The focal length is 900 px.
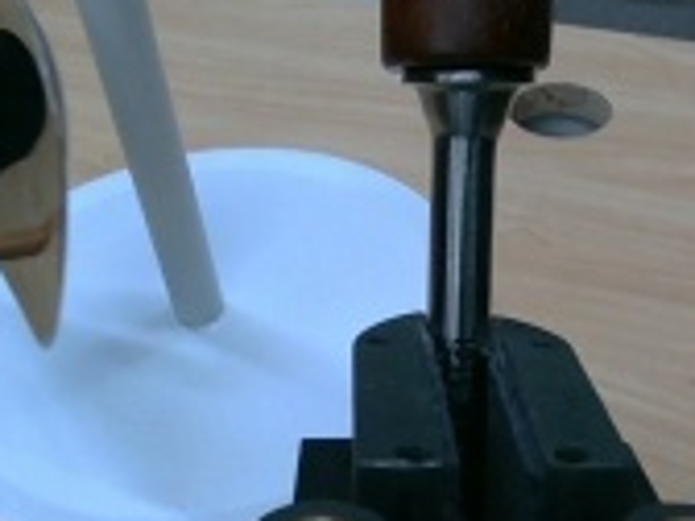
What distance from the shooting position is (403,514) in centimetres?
7.6

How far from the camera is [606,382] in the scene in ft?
1.00

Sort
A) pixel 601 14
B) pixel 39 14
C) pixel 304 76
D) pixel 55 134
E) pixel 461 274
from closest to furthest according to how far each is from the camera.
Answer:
pixel 461 274, pixel 55 134, pixel 304 76, pixel 39 14, pixel 601 14

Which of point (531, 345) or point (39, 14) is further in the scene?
point (39, 14)

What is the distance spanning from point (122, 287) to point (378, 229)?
0.338 feet

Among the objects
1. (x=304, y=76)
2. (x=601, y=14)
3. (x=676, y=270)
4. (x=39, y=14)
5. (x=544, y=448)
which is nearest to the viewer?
(x=544, y=448)

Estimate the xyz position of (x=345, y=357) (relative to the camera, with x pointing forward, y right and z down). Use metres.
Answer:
(0.311, 0.000, 0.034)

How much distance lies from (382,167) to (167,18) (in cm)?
20.9

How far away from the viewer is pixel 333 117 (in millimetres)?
450

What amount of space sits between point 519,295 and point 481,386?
0.25 m

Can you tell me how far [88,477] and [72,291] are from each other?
0.09 metres

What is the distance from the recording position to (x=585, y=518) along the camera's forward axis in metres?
0.07

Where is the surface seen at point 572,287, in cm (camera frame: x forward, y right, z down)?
(34.4, 8.7, 1.1)

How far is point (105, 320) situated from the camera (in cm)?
33.9

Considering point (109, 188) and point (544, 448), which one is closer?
point (544, 448)

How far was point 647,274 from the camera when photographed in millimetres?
344

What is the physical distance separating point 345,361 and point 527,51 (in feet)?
0.73

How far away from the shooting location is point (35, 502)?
0.28 meters

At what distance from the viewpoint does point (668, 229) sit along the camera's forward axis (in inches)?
14.33

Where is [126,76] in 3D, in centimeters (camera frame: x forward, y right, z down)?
(26.9, -6.4, -5.3)

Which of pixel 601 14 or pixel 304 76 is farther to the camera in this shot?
pixel 601 14

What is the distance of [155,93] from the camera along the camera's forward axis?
275mm

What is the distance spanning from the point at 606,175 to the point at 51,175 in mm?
238
